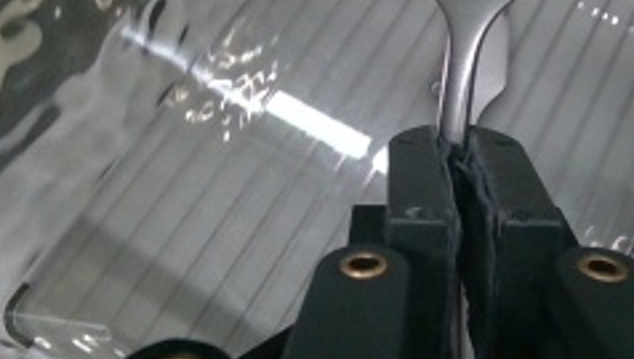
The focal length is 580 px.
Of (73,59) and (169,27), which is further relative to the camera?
(169,27)

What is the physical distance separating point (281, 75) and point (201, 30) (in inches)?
1.13

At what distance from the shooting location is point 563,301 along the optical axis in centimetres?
6.3

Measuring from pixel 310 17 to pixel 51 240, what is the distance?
10.4 centimetres

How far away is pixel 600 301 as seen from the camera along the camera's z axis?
60 mm

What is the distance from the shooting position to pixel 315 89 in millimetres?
188

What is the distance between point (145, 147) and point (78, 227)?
0.030 m

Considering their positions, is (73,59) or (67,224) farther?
(67,224)

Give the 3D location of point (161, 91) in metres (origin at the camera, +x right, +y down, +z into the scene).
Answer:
(-0.048, -0.028, 0.186)

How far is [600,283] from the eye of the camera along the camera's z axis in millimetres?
63

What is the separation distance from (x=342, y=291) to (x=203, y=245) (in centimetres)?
11.8

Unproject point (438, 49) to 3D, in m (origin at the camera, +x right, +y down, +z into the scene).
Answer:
(0.041, -0.044, 0.189)

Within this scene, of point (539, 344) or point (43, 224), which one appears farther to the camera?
point (43, 224)

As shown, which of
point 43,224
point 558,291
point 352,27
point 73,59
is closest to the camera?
point 558,291

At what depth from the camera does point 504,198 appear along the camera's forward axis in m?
0.076

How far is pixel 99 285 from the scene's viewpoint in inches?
6.99

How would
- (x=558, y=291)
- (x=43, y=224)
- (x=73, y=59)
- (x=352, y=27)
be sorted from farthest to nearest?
1. (x=352, y=27)
2. (x=43, y=224)
3. (x=73, y=59)
4. (x=558, y=291)

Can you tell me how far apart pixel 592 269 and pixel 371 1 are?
5.89 inches

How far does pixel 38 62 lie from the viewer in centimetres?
13.8

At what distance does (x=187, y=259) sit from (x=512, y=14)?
133 mm

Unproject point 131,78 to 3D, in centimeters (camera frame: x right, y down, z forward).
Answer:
(-5.2, -2.9, 17.1)

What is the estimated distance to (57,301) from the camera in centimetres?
17.8

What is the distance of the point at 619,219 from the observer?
0.170 meters
